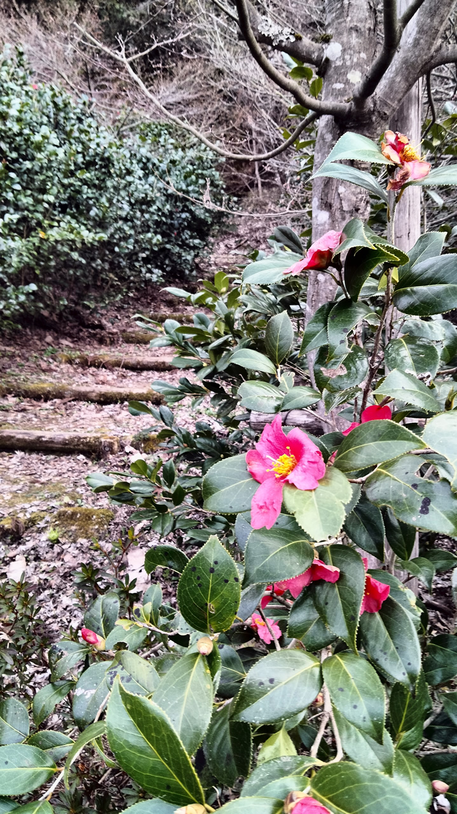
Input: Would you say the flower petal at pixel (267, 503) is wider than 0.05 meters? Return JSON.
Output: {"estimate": false}
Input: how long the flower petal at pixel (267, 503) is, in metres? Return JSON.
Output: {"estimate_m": 0.04}
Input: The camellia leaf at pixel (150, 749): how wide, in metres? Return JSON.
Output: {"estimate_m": 0.04}
